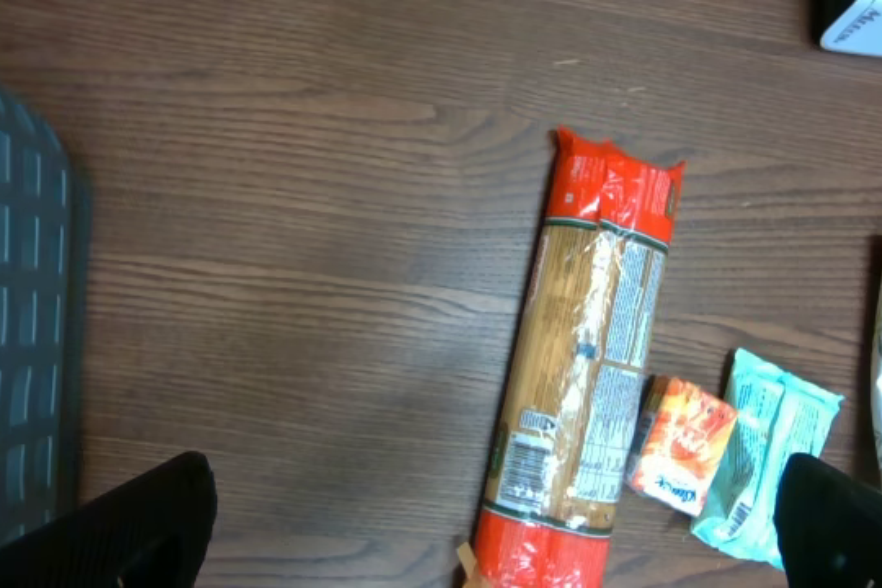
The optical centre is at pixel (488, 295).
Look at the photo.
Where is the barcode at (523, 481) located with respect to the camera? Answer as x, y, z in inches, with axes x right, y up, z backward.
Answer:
[0.8, -4.3, -12.4]
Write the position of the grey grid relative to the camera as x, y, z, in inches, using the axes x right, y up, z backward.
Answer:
[-8.9, 2.5, -9.9]
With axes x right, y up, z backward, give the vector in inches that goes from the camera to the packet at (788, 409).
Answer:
[7.8, -2.9, -13.7]
